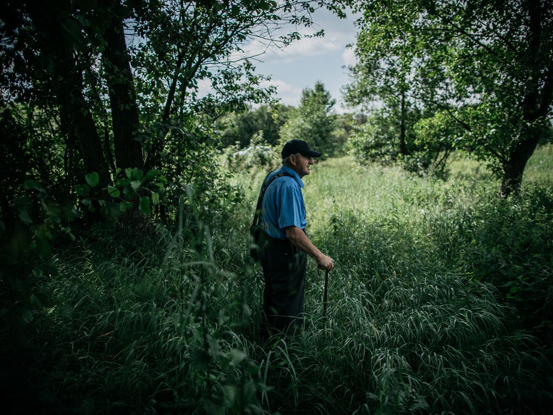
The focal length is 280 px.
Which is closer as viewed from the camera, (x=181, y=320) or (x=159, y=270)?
(x=181, y=320)

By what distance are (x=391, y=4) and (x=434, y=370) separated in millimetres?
7864

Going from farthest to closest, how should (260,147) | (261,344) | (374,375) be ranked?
(260,147), (261,344), (374,375)

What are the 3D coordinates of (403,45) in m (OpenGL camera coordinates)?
(3.42, 4.36, -7.36)

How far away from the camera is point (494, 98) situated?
627 centimetres

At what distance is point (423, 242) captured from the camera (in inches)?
193

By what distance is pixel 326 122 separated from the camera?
2233 cm

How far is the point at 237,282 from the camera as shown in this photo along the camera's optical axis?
378cm

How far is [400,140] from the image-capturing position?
45.9ft

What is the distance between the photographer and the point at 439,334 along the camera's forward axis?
9.14 ft

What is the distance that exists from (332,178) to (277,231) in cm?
999

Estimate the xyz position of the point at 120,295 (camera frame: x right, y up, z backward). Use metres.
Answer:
(-1.77, -1.00, -3.21)

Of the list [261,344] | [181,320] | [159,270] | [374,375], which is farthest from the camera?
[159,270]

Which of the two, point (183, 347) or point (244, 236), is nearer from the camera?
point (183, 347)

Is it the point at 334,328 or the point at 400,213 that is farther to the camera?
the point at 400,213

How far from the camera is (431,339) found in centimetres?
278

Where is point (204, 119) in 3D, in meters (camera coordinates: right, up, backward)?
(-1.32, 1.63, -5.17)

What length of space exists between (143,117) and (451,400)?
17.1 ft

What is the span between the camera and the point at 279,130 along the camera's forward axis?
28.1 meters

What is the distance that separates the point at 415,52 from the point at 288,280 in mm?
7468

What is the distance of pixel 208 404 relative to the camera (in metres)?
1.34

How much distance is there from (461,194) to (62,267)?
25.5 ft

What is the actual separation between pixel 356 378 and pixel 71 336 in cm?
261
